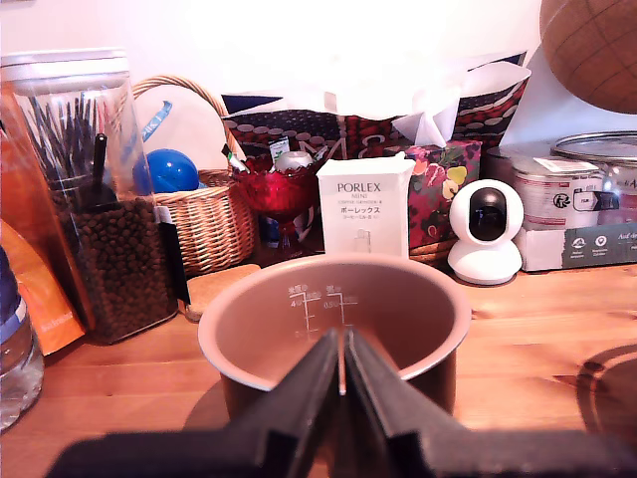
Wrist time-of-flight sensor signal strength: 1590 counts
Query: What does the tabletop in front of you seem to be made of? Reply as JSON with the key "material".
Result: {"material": "wood"}
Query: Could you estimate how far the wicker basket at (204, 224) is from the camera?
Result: 496 millimetres
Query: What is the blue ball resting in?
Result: A woven basket with a handle
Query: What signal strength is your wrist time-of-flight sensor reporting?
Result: It is reporting a signal strength of 1590 counts.
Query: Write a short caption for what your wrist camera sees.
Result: Brown pot on a cluttered wooden table
